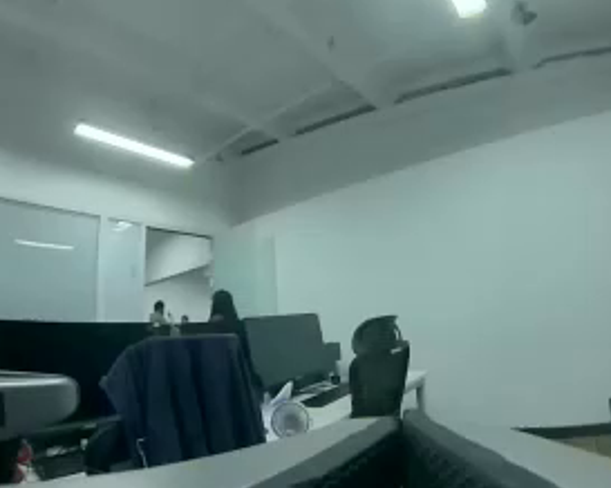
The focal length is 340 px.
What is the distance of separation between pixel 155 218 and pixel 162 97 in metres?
1.458

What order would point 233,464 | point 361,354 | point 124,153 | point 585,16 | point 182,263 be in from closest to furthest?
point 233,464, point 361,354, point 585,16, point 124,153, point 182,263

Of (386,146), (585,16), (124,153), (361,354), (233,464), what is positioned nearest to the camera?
(233,464)

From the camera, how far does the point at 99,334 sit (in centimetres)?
123.2

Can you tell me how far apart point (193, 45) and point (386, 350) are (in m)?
3.294

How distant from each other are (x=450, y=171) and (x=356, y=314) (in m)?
1.819

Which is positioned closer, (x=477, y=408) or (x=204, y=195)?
(x=477, y=408)

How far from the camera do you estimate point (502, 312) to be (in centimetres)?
262.7

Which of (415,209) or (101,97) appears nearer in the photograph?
(415,209)

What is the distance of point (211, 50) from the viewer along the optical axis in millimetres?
3222

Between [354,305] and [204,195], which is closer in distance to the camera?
[354,305]

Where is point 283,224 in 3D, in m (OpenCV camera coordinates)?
(-0.296, -0.248, 4.553)

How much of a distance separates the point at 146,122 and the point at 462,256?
409.2 cm

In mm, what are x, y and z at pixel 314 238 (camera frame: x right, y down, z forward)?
(104, -67, 4176)

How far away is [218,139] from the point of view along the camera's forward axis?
493.3 cm

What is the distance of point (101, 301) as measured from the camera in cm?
366.2

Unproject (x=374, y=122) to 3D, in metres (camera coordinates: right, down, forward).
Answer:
(0.799, -1.494, 3.957)

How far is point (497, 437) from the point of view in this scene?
0.074 meters

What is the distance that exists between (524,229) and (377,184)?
1699 millimetres

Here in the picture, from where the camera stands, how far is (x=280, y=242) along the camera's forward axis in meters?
4.510

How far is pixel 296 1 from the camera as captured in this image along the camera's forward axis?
2.524 meters

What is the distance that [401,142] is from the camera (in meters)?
3.653

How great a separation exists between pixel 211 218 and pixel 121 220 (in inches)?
51.46
